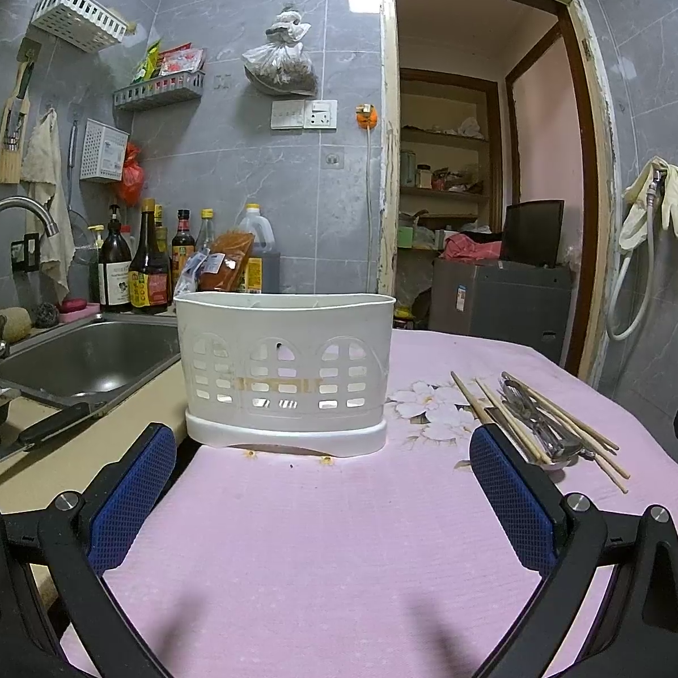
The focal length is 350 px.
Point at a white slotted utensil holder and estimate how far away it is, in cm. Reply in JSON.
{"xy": [285, 367], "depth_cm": 26.6}
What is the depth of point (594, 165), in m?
0.76
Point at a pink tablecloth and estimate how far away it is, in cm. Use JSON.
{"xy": [318, 540], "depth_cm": 18.7}
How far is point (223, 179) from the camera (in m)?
0.85
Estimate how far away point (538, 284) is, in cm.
118.6
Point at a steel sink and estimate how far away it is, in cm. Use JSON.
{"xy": [85, 353], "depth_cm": 63.0}
